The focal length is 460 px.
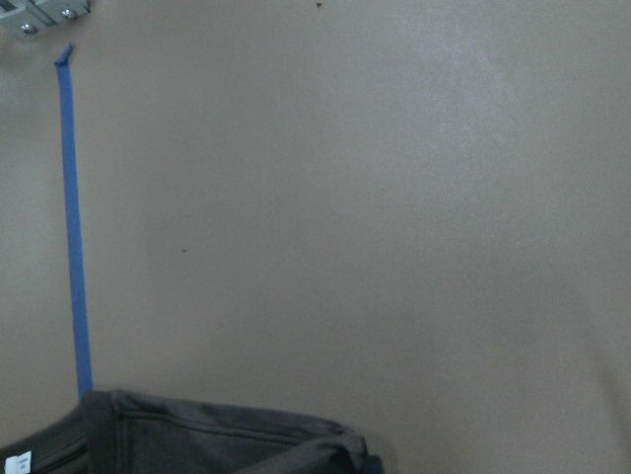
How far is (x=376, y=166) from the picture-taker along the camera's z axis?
26.7 centimetres

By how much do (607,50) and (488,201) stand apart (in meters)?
0.11

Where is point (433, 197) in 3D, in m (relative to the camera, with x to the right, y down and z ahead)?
(0.066, -0.022, 0.257)

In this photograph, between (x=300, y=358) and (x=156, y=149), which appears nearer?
(x=300, y=358)

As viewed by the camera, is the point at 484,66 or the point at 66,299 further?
the point at 66,299

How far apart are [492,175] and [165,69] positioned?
0.23 meters

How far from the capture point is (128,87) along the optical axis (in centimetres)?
31.7

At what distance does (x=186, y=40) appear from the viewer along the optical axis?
1.032 feet

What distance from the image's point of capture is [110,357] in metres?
0.28

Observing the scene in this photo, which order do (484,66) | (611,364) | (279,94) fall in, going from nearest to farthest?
(611,364) → (484,66) → (279,94)

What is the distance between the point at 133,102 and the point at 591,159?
0.29m

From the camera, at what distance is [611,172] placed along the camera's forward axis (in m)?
0.24

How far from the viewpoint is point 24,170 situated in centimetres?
32.1

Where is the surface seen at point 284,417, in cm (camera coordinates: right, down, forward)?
(-1.8, 9.9, 24.8)

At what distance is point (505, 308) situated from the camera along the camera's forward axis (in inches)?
9.33

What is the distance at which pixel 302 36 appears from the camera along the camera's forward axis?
0.30 meters

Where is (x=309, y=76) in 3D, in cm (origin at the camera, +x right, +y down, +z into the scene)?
(-0.5, -10.1, 28.9)

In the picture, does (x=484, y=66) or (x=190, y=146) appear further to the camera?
(x=190, y=146)

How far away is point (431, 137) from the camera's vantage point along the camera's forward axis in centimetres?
26.4

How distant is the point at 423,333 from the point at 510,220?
7.6 centimetres

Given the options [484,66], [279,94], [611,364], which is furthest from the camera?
[279,94]

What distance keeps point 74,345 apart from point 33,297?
46 millimetres
